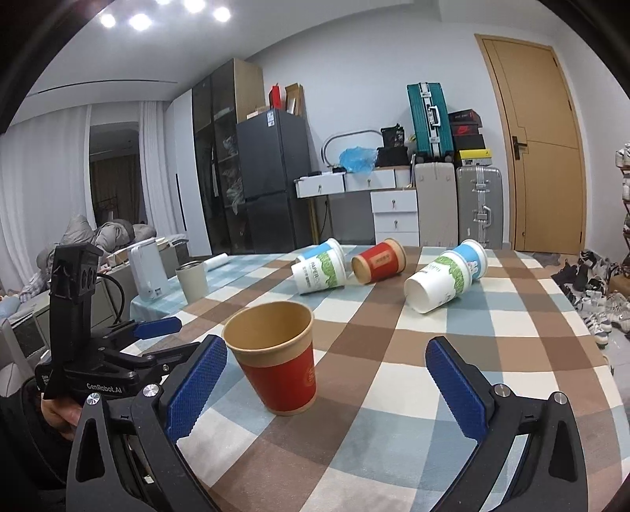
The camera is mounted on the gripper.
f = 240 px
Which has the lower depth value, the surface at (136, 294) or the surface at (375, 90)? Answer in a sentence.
When the surface at (136, 294) and the surface at (375, 90) are compared by distance to the camera, the closer is the surface at (136, 294).
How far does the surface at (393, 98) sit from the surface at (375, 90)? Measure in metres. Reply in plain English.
Straight-line distance, the surface at (375, 90) to the surface at (393, 98): 0.19 meters.
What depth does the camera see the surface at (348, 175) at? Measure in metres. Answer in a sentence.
The scene depth at the surface at (348, 175) is 1.76 meters.
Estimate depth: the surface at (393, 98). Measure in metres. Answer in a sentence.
In camera coordinates, the surface at (393, 98) has a depth of 1.76 meters.
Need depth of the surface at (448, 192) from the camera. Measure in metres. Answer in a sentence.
Along the camera's viewing axis, the surface at (448, 192) is 1.49 meters out.
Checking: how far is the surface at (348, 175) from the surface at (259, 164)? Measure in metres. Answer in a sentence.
The vector from the surface at (348, 175) to the surface at (259, 164) has a length of 0.87 meters.
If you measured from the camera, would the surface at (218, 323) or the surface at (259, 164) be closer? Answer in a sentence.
Looking at the surface at (218, 323) and the surface at (259, 164), the camera sits closer to the surface at (218, 323).
